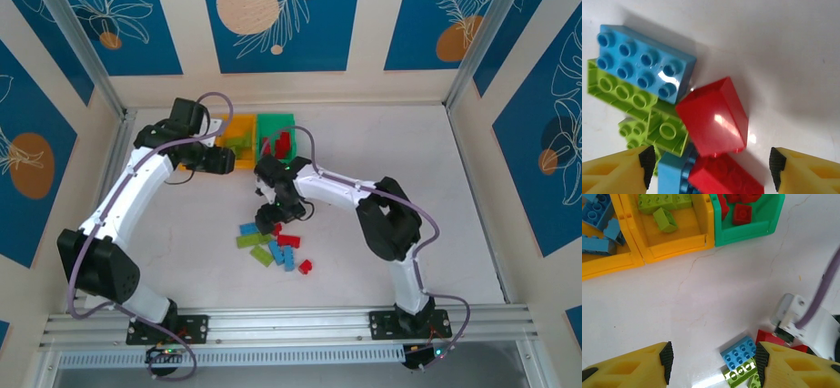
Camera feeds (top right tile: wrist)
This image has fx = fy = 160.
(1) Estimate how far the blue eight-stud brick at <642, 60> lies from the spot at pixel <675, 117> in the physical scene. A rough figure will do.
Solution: 4 cm
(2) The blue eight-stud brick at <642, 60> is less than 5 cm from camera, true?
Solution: no
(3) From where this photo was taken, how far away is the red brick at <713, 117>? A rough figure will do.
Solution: 9 cm
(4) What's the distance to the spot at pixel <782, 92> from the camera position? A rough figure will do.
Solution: 11 cm
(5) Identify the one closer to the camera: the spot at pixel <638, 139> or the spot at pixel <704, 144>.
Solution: the spot at pixel <704, 144>
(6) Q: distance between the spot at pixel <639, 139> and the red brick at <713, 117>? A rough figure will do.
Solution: 9 cm
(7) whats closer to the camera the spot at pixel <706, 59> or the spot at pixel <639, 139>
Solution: the spot at pixel <706, 59>
